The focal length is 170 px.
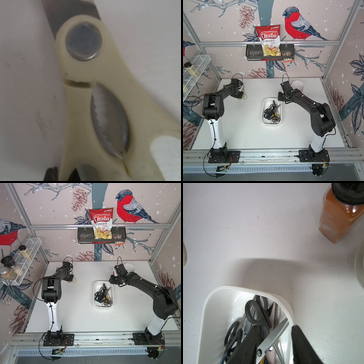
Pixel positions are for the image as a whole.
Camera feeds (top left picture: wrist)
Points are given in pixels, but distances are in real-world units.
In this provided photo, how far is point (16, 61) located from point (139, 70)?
0.218ft

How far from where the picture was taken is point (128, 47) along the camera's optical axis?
0.086 m

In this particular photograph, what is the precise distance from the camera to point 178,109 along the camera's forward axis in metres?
0.090

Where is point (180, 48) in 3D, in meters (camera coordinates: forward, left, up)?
(0.085, -0.040, 0.018)

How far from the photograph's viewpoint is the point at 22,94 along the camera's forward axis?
0.094 meters

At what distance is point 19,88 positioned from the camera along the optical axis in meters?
0.093

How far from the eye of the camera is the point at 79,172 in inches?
3.78

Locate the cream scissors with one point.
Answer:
(87,93)

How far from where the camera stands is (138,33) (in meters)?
0.085

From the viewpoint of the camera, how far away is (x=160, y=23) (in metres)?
0.084

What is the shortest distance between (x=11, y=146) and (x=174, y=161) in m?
0.090

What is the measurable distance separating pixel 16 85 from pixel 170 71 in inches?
3.19

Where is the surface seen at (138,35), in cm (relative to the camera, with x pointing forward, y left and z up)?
(8.5, -2.2, 2.5)

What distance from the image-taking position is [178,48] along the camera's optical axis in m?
0.085

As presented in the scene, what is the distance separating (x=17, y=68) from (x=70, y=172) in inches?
2.31
